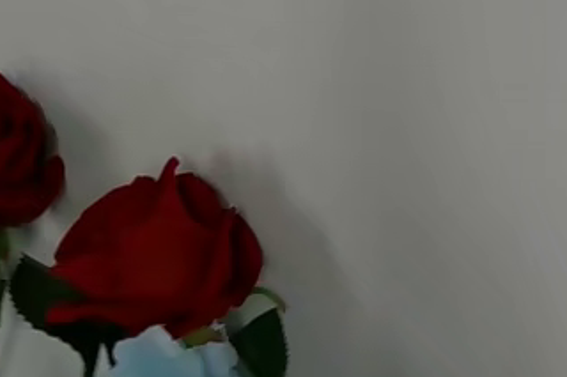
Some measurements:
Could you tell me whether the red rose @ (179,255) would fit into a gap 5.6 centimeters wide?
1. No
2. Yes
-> 1
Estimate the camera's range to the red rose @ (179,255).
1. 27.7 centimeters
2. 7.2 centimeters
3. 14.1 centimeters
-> 1
